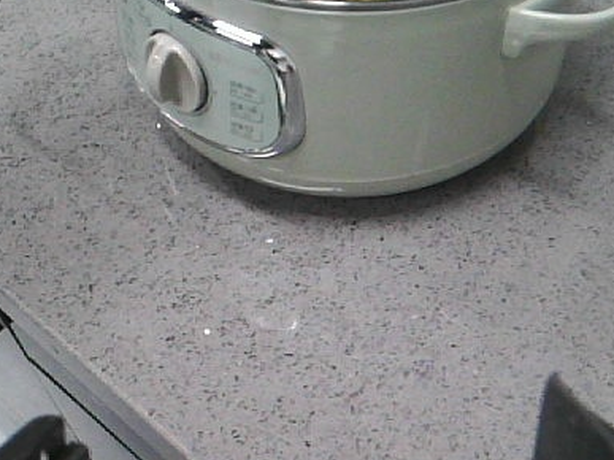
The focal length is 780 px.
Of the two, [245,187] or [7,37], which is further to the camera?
[7,37]

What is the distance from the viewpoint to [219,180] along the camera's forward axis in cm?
44.2

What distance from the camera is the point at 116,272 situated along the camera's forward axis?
1.319 feet

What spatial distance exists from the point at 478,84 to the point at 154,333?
7.59 inches

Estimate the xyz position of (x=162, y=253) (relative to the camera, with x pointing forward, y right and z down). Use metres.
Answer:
(0.409, -0.076, 0.012)

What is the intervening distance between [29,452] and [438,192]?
358mm

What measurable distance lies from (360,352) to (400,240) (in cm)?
7.2

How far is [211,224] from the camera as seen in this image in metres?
0.422

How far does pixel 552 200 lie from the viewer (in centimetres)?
43.1

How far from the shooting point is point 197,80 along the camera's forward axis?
35.9 centimetres

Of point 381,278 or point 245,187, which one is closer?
point 381,278

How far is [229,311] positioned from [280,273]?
34 mm

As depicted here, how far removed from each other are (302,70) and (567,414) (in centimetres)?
25.7

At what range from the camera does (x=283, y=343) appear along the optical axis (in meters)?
0.375

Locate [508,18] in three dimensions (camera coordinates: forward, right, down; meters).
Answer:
(0.338, 0.085, -0.090)

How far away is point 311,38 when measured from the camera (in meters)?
0.332

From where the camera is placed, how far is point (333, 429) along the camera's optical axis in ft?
1.141

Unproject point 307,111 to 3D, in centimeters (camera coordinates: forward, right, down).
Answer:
(35.8, 0.0, -5.4)

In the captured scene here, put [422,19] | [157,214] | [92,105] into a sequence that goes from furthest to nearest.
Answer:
[92,105] > [157,214] > [422,19]

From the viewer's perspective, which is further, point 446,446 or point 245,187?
point 245,187

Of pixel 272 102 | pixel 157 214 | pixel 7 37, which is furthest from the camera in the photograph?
pixel 7 37

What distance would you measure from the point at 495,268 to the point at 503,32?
0.398 ft

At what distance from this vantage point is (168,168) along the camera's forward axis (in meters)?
0.448
